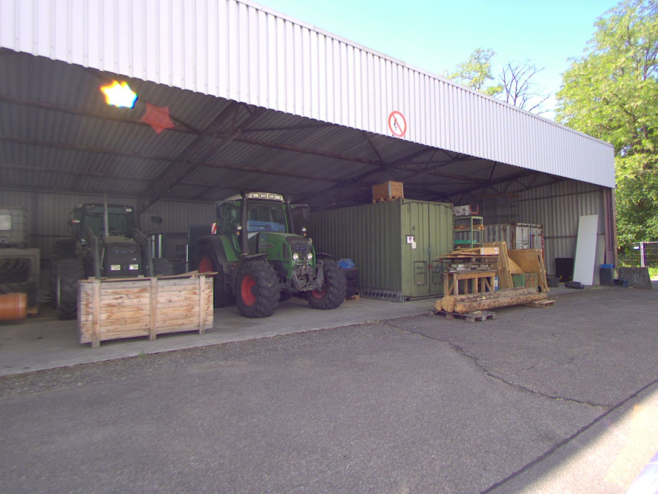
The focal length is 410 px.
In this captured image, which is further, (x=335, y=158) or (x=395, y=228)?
(x=335, y=158)

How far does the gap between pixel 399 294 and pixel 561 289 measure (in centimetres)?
637

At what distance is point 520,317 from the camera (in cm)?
880

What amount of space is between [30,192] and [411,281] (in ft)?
51.1

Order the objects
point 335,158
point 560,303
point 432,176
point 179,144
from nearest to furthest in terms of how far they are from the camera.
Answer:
1. point 560,303
2. point 179,144
3. point 335,158
4. point 432,176

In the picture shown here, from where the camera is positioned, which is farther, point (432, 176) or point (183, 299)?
point (432, 176)

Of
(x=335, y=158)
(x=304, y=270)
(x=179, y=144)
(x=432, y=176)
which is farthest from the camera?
(x=432, y=176)

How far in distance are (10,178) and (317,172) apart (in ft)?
38.4

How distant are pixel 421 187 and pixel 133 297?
58.4ft

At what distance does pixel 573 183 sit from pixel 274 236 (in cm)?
1480

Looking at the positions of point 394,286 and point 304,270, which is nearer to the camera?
point 304,270

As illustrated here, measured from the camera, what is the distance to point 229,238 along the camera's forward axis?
10960 mm

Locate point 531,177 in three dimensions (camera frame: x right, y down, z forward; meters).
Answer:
(9.77, -3.20, 19.64)

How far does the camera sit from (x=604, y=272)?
1627 cm

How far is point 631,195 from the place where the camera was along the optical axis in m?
25.1

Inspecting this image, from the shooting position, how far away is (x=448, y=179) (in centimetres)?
2063

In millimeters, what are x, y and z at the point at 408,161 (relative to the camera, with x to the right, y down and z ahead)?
(3289, -3390, 17056)

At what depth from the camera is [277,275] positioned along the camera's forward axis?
33.0ft

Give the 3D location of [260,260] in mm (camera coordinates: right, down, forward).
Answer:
(-1696, 316, 10412)

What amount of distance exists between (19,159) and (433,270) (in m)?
14.1

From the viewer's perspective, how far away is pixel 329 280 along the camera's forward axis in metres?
10.1

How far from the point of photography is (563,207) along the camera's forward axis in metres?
18.4

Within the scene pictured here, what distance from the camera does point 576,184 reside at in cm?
1795
